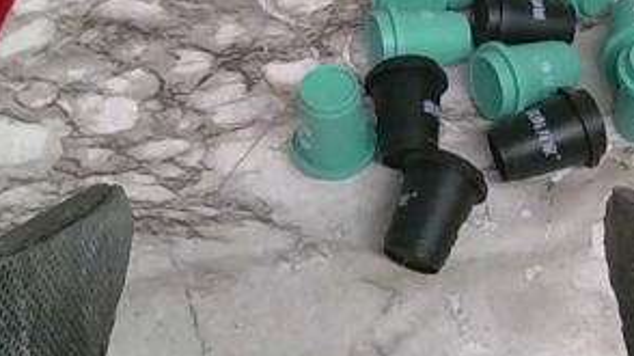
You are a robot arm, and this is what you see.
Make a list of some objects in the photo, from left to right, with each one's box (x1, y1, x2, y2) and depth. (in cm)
1. green plastic cup: [289, 65, 375, 179], 34.0 cm
2. black plastic cup: [364, 56, 449, 168], 35.4 cm
3. green plastic cup: [367, 9, 472, 67], 37.9 cm
4. black plastic cup: [384, 149, 487, 274], 32.2 cm
5. green plastic cup: [468, 41, 582, 121], 35.5 cm
6. black plastic cup: [487, 88, 608, 181], 34.0 cm

